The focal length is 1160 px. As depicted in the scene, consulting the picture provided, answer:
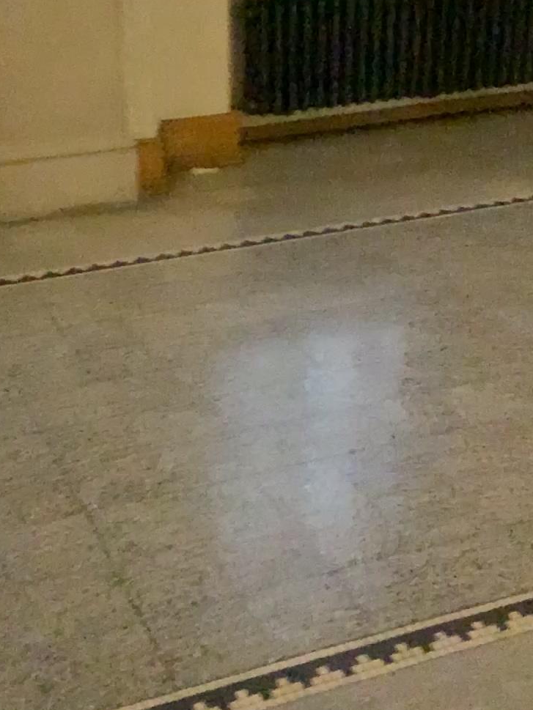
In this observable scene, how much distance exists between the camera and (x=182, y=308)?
3.61 meters

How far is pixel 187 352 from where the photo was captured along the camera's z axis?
3.32 m

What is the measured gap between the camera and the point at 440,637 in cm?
223

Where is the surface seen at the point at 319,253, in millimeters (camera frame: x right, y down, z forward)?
(184, -354, 4040)

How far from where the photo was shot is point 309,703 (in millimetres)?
2071

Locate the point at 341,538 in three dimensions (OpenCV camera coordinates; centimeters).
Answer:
(16, 39, 251)

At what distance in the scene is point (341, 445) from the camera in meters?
2.86

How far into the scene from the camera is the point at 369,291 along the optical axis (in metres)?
3.71

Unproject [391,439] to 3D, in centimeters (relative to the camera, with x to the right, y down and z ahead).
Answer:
(30, 20, 288)

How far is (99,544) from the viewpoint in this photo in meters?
2.48

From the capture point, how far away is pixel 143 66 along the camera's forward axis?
15.3 ft

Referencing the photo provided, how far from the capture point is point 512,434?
9.56ft
